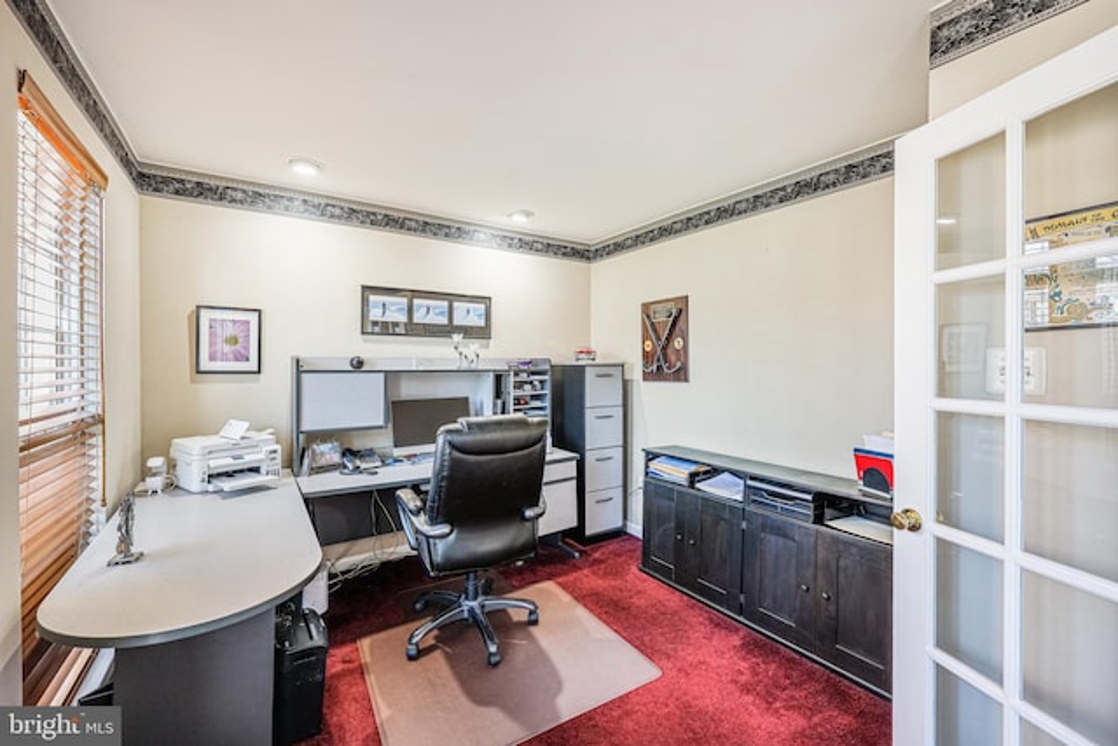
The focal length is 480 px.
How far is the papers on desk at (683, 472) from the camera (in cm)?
301.8
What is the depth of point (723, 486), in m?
2.766
